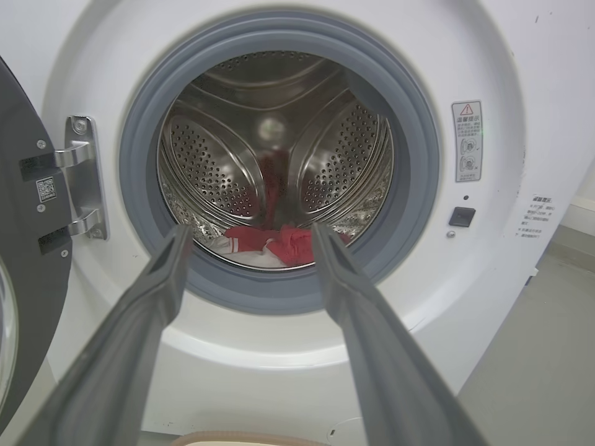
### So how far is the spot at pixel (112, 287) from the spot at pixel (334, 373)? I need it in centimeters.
32.5

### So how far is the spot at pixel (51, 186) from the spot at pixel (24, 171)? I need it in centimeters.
2.5

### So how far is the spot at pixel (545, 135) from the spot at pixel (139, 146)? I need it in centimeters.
39.4

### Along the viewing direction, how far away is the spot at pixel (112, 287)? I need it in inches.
14.7

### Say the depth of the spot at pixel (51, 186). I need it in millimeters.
255

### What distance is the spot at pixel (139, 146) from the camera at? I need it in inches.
11.8

